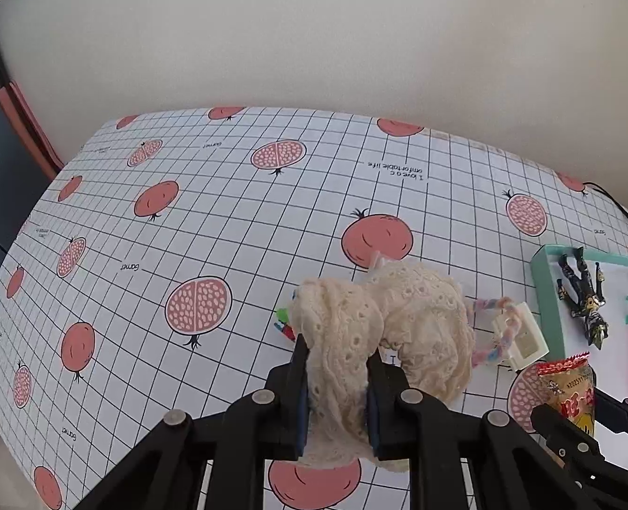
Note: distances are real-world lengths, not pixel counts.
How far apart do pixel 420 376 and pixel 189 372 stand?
20.3 centimetres

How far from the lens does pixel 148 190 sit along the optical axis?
35.9 centimetres

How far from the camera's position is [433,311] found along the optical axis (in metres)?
0.10

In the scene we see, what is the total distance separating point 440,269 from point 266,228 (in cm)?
18.0

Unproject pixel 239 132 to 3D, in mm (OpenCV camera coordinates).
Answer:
(-116, -189, 405)

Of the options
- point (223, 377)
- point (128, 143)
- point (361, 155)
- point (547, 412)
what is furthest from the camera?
point (128, 143)

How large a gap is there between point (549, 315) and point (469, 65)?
1.219 feet

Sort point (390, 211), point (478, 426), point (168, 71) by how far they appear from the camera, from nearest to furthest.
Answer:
point (478, 426)
point (390, 211)
point (168, 71)

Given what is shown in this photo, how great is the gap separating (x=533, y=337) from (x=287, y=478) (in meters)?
0.23

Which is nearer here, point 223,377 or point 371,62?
point 223,377

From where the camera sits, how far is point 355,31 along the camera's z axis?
1.131ft

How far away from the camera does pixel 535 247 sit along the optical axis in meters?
0.26

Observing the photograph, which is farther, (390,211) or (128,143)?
(128,143)

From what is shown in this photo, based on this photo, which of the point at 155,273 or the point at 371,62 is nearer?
the point at 155,273

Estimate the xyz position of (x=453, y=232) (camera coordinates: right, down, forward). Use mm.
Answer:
(144, -25, 275)

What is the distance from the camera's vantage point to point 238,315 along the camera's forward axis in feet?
0.81

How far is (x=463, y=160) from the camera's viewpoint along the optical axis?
0.33 m

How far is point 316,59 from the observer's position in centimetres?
40.6

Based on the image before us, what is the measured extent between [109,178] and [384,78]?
0.49 metres

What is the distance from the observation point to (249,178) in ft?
1.12

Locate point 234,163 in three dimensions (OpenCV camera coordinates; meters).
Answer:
(-0.107, -0.122, 0.362)

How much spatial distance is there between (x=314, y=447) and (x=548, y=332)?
0.24m

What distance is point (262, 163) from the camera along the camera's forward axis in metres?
0.36
